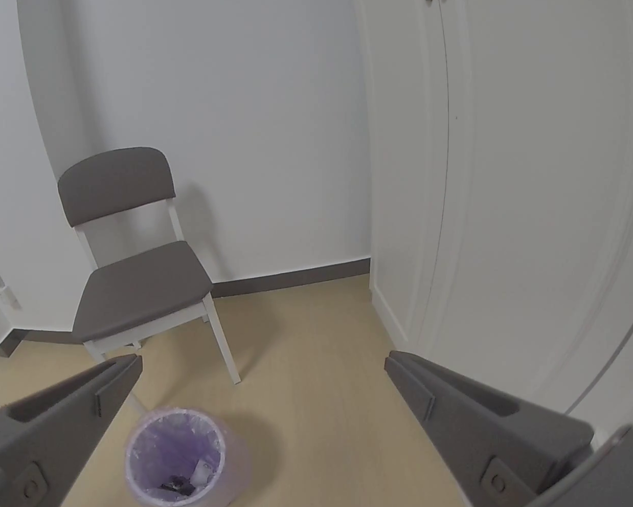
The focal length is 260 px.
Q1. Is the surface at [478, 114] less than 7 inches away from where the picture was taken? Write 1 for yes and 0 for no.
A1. 0

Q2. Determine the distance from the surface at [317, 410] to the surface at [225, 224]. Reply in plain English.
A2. A string stretched from the surface at [317, 410] to the surface at [225, 224] would measure 31.0 inches.

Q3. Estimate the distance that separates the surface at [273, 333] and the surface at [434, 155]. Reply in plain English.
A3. The distance separating the surface at [273, 333] and the surface at [434, 155] is roughly 33.7 inches.

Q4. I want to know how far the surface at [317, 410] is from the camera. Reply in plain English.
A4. Measured from the camera, the surface at [317, 410] is 30.6 inches away.

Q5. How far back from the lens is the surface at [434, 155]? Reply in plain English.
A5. The surface at [434, 155] has a depth from the camera of 20.6 inches.

